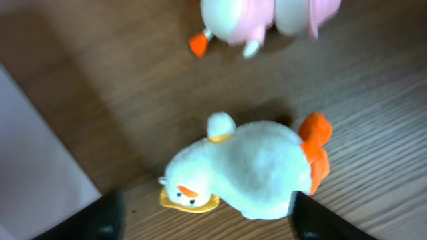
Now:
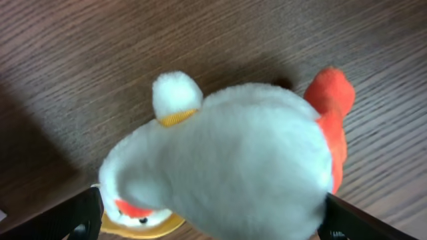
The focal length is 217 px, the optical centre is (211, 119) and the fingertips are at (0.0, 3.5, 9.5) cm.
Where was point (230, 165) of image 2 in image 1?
[251, 167]
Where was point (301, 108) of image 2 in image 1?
[293, 137]
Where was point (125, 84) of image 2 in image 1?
[184, 116]
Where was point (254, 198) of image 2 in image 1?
[262, 183]
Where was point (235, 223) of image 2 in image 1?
[252, 196]
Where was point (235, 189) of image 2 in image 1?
[254, 180]
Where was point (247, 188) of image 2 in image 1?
[259, 178]
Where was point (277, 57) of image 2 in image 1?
[283, 101]
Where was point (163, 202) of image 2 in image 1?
[210, 188]
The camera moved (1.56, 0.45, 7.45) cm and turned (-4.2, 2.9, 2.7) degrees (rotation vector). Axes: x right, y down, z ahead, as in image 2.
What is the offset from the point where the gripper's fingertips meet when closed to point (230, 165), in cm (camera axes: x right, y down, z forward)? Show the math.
Same point in image 1: (251, 167)
Lens distortion: small
With the camera's turn undone = (251, 167) rotated by (4.2, -2.9, -2.7) degrees = (241, 149)
Disparity in y = 149 - 165 = -16 px
Pixels from centre = 149 - 119 = 30 px
Depth = (focal length * move down - pixels from centre * move ahead) / disparity = (217 * 0.45 - 30 * 7.45) / (-16) = (97.65 - 223.5) / (-16) = -125.85 / (-16) = 7.9 cm
Right of the camera = (x - centre x) * depth / focal length = (230 - 211) * 7.9 / 217 = 0.7 cm
Down from the camera = (y - centre y) * depth / focal length = (165 - 119) * 7.9 / 217 = 1.7 cm
Offset = (right, down, depth) - fingertips = (0.7, 1.7, 7.9) - (0.0, 3.5, 9.5) = (0.7, -1.8, -1.6) cm
Between the fingers? no
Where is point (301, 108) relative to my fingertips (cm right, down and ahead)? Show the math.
Same point in image 1: (293, 137)
Lens distortion: small
With the camera's turn undone = (293, 137) rotated by (4.2, -2.9, -2.7) degrees = (281, 117)
Disparity in x = 281 - 301 = -20 px
Pixels from centre = 281 - 211 = 70 px
Depth = (focal length * move right - pixels from centre * move ahead) / disparity = (217 * 1.56 - 70 * 7.45) / (-20) = (338.52 - 521.5) / (-20) = -182.98 / (-20) = 9.1 cm
Right of the camera = (x - centre x) * depth / focal length = (301 - 211) * 9.1 / 217 = 3.8 cm
Down from the camera = (y - centre y) * depth / focal length = (108 - 119) * 9.1 / 217 = -0.5 cm
Offset = (right, down, depth) - fingertips = (3.8, -0.5, 9.1) - (0.0, 3.5, 9.5) = (3.8, -4.0, -0.4) cm
Between the fingers? no
